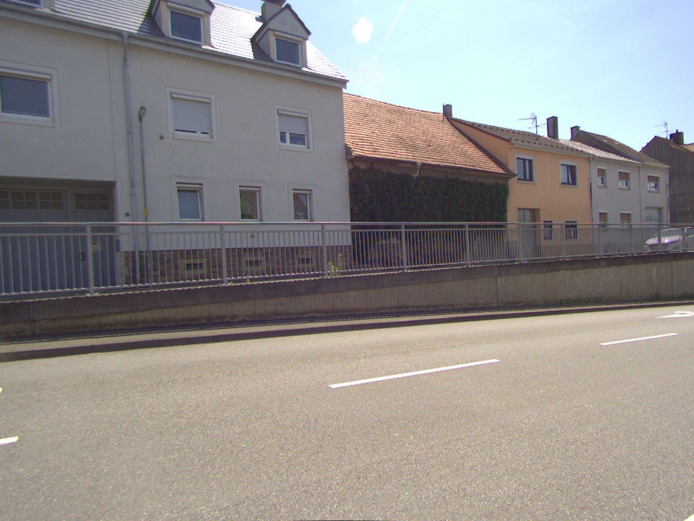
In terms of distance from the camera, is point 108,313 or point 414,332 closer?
point 108,313

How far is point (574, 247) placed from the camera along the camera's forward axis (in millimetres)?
16105

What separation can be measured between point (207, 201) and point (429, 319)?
8861mm

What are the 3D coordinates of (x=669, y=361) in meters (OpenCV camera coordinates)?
(5.03, 1.51, 6.70)

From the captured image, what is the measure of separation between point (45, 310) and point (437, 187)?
17216mm

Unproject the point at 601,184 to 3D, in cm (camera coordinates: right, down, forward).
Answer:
(1831, -524, 3085)

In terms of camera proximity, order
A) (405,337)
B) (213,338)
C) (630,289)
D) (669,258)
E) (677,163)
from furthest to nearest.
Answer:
(677,163), (669,258), (630,289), (405,337), (213,338)

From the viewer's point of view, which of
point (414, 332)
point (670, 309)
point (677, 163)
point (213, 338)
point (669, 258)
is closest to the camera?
point (213, 338)

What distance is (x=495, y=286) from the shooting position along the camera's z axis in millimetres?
13709

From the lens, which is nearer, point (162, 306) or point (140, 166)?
point (162, 306)

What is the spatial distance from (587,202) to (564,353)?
2634cm

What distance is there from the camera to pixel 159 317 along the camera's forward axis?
842 cm

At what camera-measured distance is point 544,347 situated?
7557 millimetres

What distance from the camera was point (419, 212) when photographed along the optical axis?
66.4 ft

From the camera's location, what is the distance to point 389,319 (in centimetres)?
1007

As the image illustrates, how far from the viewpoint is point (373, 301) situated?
11146 millimetres

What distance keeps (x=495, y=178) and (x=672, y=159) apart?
33346mm

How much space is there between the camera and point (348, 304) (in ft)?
35.3

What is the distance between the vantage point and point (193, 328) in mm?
8426

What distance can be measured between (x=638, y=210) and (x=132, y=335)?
37.9m

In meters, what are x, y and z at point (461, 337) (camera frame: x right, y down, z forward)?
(2.25, 1.45, 8.39)

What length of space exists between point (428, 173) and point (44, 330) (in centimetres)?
1725

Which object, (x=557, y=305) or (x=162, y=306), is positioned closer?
(x=162, y=306)
